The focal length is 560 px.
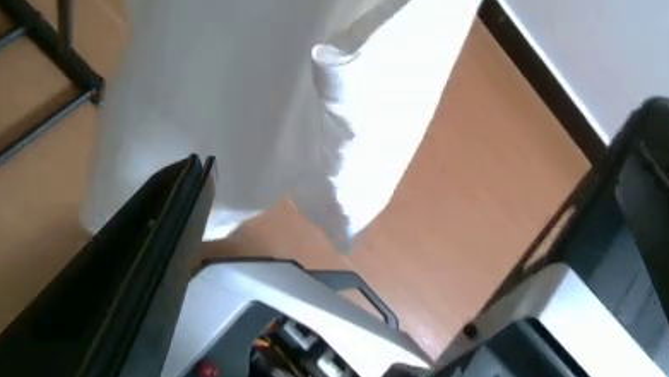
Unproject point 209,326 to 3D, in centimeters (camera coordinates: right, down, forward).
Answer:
(-20.4, 22.6, 93.3)

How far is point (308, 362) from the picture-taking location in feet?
3.318

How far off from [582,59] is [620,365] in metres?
1.312

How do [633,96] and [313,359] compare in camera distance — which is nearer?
[313,359]

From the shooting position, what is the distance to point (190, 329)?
918 mm

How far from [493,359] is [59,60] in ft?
3.446

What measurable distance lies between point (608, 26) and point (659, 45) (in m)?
0.134

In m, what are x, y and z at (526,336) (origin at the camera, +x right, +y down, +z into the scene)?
(0.131, 0.101, 0.373)

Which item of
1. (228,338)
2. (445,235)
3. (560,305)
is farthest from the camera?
(445,235)

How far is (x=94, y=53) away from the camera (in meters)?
1.168

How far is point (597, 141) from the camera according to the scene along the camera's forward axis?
162.3cm

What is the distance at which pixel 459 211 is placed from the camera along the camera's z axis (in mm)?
1460

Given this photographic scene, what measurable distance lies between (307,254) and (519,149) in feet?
2.360

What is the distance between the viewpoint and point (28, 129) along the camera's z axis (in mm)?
1093

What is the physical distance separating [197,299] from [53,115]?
481 mm

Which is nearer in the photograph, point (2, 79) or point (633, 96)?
point (2, 79)

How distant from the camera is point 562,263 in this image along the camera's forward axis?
1.285 ft

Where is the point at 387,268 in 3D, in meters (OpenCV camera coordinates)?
(0.128, 0.191, 1.345)

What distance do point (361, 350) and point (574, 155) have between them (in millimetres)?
1044

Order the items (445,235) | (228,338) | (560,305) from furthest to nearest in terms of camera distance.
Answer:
(445,235) → (228,338) → (560,305)

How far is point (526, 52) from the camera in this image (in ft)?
5.226

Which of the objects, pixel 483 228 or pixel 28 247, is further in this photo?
pixel 483 228

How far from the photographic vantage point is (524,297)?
1.267 feet
